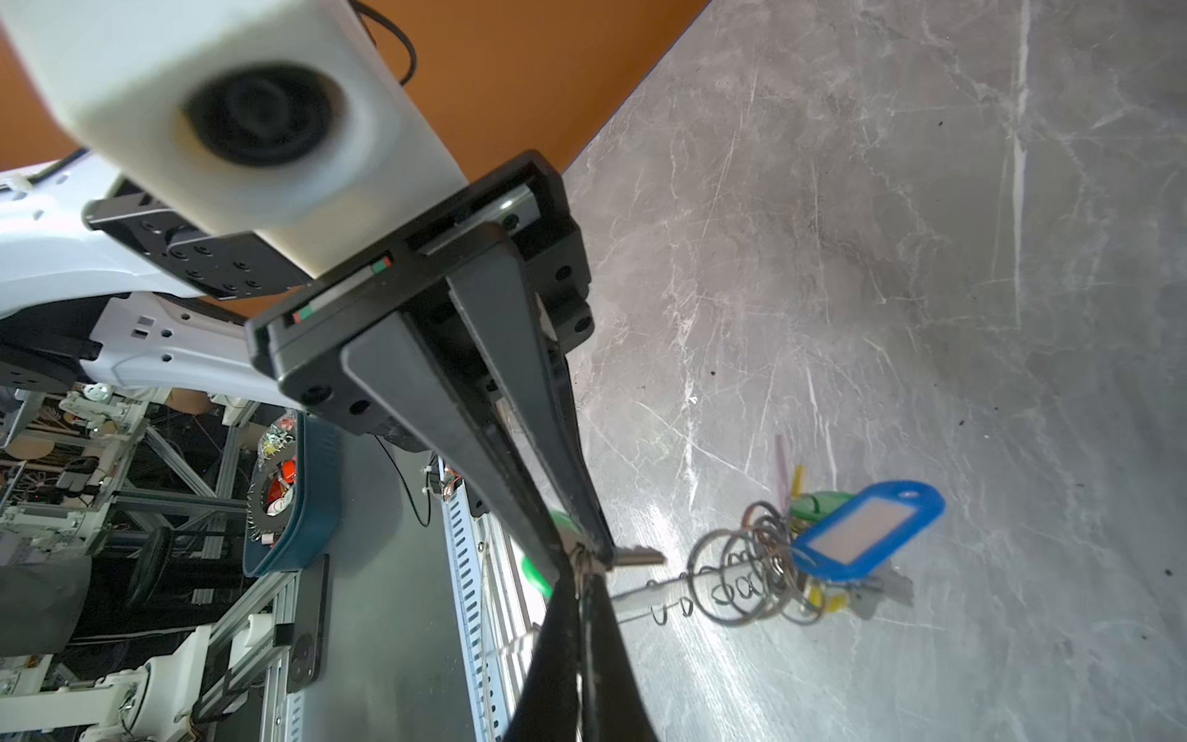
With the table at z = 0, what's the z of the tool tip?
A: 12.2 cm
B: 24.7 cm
B
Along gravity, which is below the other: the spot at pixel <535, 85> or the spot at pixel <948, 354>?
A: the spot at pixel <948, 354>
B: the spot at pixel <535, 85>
A
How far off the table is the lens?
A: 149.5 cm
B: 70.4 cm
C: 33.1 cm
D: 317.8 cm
C
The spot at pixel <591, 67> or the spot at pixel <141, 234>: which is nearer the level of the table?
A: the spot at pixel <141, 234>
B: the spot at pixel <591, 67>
B
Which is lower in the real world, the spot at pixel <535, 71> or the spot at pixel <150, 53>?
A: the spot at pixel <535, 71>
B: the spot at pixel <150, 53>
A
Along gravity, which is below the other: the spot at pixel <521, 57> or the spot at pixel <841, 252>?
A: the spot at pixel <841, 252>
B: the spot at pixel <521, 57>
A
